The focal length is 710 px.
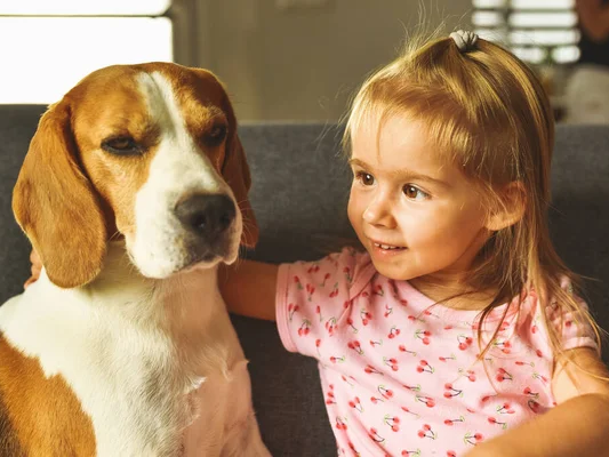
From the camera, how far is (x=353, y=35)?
4.22 meters

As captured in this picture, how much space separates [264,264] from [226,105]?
1.09 feet

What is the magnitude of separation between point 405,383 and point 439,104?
0.50 metres

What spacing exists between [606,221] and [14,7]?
3329mm

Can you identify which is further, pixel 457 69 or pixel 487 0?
pixel 487 0

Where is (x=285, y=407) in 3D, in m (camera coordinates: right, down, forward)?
(-0.04, 0.36, 1.46)

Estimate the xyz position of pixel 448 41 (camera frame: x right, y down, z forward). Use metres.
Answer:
(0.26, -0.34, 1.31)

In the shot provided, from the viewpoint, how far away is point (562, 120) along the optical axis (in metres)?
4.12

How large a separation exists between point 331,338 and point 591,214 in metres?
0.61

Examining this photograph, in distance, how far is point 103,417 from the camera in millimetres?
1069

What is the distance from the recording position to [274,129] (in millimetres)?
1617

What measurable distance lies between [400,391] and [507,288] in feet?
0.88

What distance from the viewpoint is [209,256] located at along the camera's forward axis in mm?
1077

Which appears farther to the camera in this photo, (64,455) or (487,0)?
(487,0)

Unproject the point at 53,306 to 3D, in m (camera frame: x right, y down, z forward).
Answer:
(-0.41, 0.13, 1.17)

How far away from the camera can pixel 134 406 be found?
1079 millimetres

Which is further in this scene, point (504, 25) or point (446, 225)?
point (504, 25)

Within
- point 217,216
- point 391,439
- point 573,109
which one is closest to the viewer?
point 217,216

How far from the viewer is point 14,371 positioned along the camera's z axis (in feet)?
3.77

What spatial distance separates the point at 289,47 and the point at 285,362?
9.89 feet

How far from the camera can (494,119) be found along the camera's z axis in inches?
47.6

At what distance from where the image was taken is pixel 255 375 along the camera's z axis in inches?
57.5

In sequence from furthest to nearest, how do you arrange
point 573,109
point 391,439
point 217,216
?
point 573,109 > point 391,439 > point 217,216
